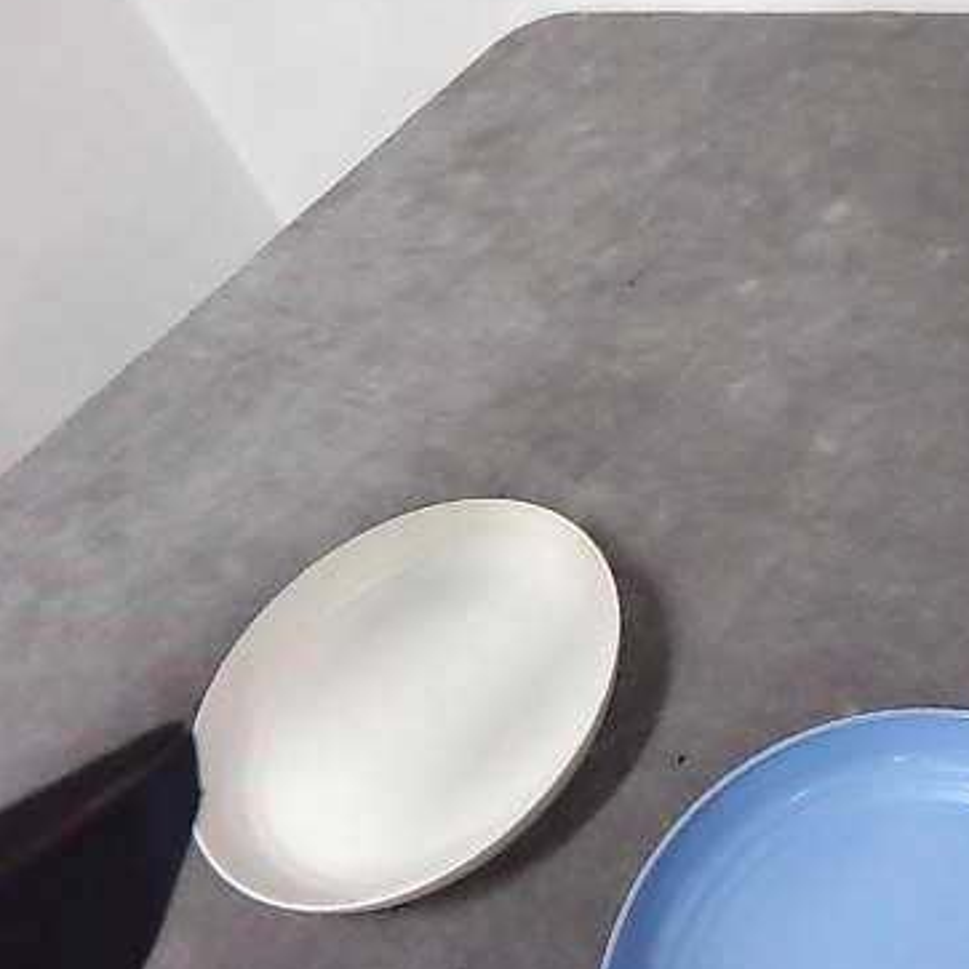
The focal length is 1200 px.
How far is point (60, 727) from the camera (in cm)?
59.6
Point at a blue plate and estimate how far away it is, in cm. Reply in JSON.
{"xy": [868, 924], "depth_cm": 38.9}
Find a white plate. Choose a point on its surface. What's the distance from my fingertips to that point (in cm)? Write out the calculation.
Where the fingertips would meet: pixel (647, 757), depth ≈ 12.3 cm
White plate: pixel (407, 706), depth ≈ 52.3 cm
Forward = object depth - fingertip depth = 52.3 - 12.3 = 40.0 cm
Right of the fingertips ≈ -10.1 cm
Down from the fingertips ≈ 7.4 cm
Straight-line distance = sqrt(forward^2 + right^2 + down^2) = sqrt(40.0^2 + (-10.1)^2 + 7.4^2) = 41.9 cm
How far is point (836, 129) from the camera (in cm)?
73.0
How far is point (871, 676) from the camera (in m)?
0.456
